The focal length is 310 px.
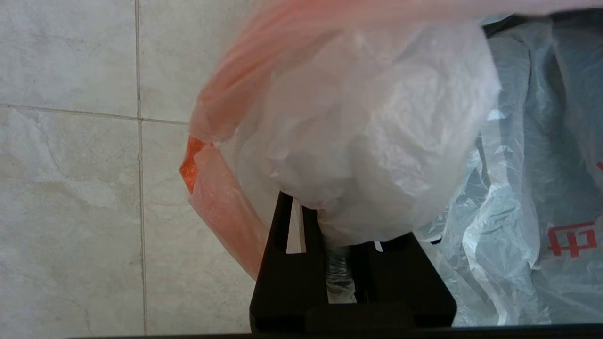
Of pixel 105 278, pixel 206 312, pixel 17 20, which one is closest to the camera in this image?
pixel 17 20

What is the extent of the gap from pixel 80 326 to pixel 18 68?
0.319 meters

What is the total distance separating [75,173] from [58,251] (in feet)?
0.330

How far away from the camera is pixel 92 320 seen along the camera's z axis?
393mm

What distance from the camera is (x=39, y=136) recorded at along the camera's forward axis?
0.293 m

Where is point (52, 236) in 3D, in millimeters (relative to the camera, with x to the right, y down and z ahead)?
(-272, 69, 333)

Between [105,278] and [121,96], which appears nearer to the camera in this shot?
[121,96]

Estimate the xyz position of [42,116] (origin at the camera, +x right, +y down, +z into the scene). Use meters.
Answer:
(-0.244, -0.054, 0.287)

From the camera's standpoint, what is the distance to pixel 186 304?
1.386 ft

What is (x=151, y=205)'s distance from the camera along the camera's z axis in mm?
346

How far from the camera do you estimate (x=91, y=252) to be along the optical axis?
351 millimetres

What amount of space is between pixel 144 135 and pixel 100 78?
0.064 meters

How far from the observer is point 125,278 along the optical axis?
377mm

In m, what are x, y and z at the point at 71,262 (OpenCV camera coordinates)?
(-0.265, 0.104, 0.351)

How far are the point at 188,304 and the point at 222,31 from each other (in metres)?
0.354

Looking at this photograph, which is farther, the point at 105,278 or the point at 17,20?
the point at 105,278

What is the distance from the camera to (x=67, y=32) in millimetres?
268

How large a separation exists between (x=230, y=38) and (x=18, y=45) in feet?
0.588

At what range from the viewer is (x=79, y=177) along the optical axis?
0.315 m

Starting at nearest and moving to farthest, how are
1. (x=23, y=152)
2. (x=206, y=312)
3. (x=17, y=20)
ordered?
(x=17, y=20)
(x=23, y=152)
(x=206, y=312)

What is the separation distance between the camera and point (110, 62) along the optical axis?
28.4cm

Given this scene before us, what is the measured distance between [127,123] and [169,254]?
16.6cm
